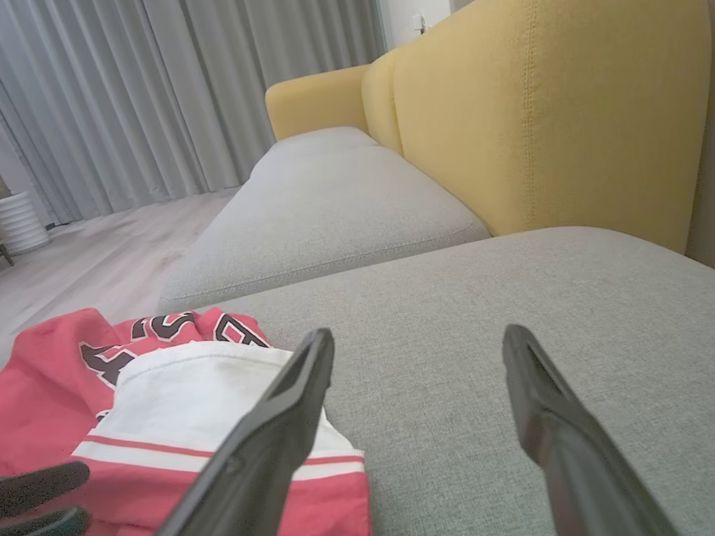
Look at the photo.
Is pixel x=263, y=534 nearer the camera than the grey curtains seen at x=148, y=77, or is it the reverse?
It looks like pixel x=263, y=534 is nearer.
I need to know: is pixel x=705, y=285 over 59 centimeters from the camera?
No.
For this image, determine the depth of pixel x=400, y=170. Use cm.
The camera is 106.2 centimeters from pixel x=400, y=170.
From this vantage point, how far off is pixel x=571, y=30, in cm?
It's 52.4 centimeters away.
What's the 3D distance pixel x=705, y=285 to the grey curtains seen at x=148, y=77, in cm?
About 391.2 centimeters apart.
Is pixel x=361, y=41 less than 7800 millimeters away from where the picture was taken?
Yes.
